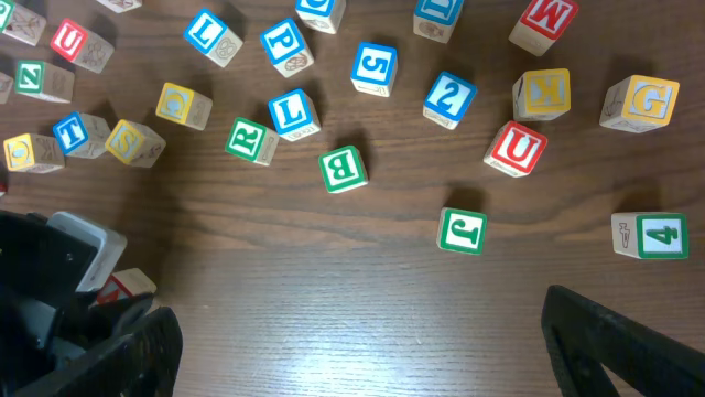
Wiping the photo from its left edge toward its right edge, which gets reached sooner, the block located at [518, 147] or the cube located at [640, 100]?
the block
Someone behind the camera has a finger on the block located at [518, 147]. Should I tell them to slide it left or right to reach the cube located at [640, 100]?
right
